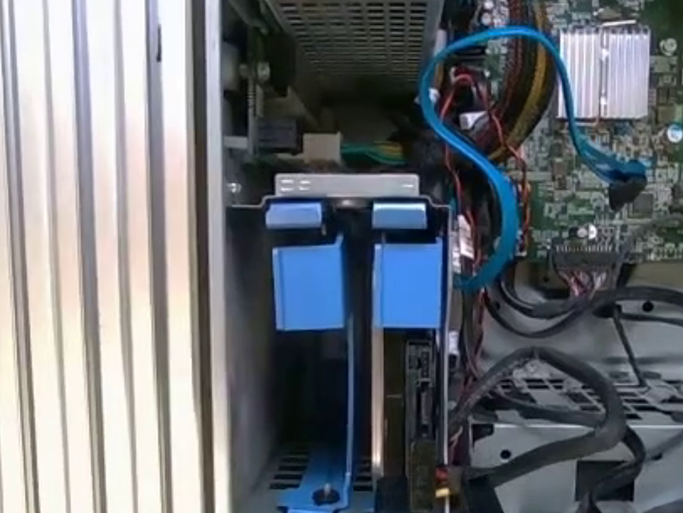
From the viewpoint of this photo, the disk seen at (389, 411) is 211 mm away.
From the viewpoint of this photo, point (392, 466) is 211 mm away.
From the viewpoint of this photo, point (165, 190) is 365 mm away.
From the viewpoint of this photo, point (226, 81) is 206 mm away.
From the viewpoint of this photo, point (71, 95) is 365 mm away.
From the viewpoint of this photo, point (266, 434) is 273 mm away.
